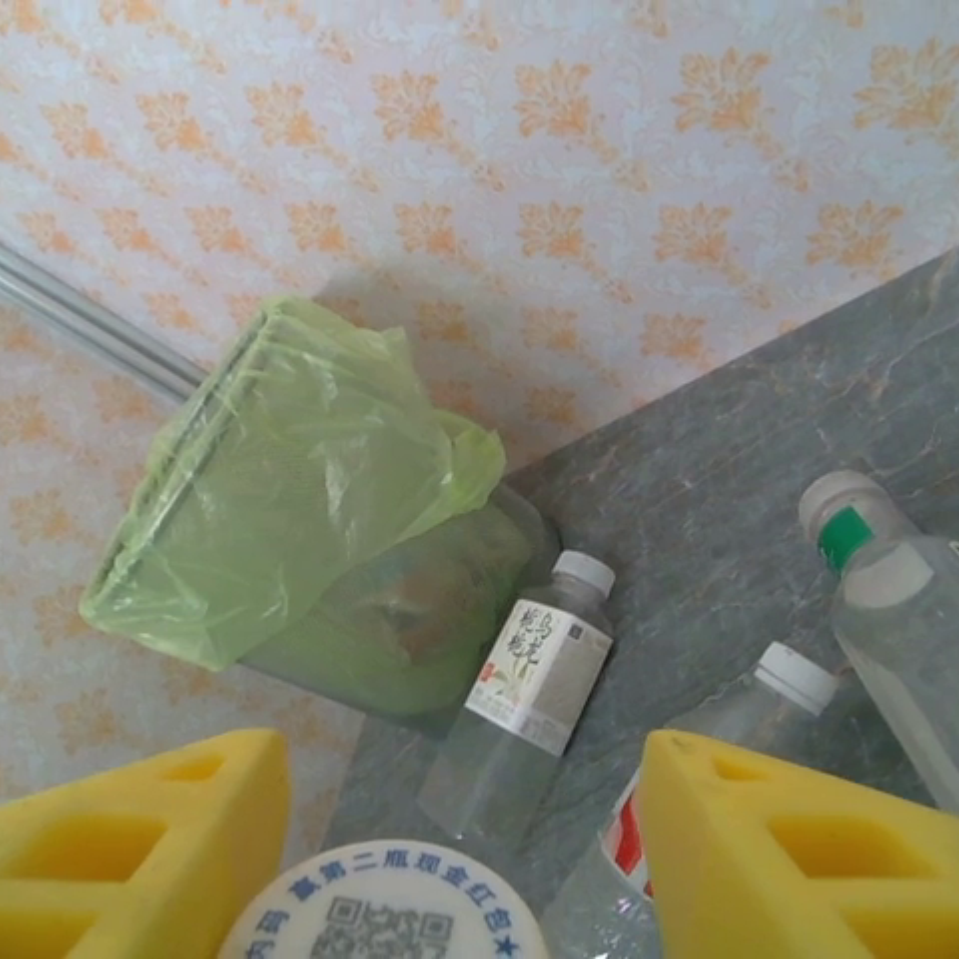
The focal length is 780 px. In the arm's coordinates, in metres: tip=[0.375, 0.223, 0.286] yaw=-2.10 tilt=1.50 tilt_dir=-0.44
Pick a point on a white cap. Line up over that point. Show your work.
White cap: pixel (358, 910)
Where the gripper would land: right of the picture
Error right in the picture ≈ -0.006 m
Error up in the picture ≈ -0.018 m
Picture right, in the arm's axes = (cos(yaw), sin(yaw)) = (cos(-2.10), sin(-2.10)) = (-0.505, -0.863)
Picture up, in the arm's axes = (-sin(yaw), cos(yaw)) = (0.863, -0.505)
Move = error right * picture right + error up * picture up = -0.006 * (-0.505, -0.863) + (-0.018) * (0.863, -0.505) = (-0.013, 0.014) m
Target = tip + move = (0.375, 0.223) + (-0.013, 0.014) = (0.362, 0.237) m
Length of the move = sqrt((-0.013)^2 + 0.014^2) = 0.019 m
Already lined up (within 0.02 m)? 0.019 < 0.02, so yes
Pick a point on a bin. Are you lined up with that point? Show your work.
Bin: pixel (298, 502)
Where the gripper would land: right of the picture
Error right in the picture ≈ -0.214 m
Error up in the picture ≈ 0.334 m
Picture right, in the arm's axes = (cos(yaw), sin(yaw)) = (cos(-2.10), sin(-2.10)) = (-0.505, -0.863)
Picture up, in the arm's axes = (-sin(yaw), cos(yaw)) = (0.863, -0.505)
Move = error right * picture right + error up * picture up = -0.214 * (-0.505, -0.863) + 0.334 * (0.863, -0.505) = (0.396, 0.016) m
Target = tip + move = (0.375, 0.223) + (0.396, 0.016) = (0.771, 0.239) m
Length of the move = sqrt(0.396^2 + 0.016^2) = 0.396 m
Lined up (within 0.02 m)? 0.396 >= 0.02, so no
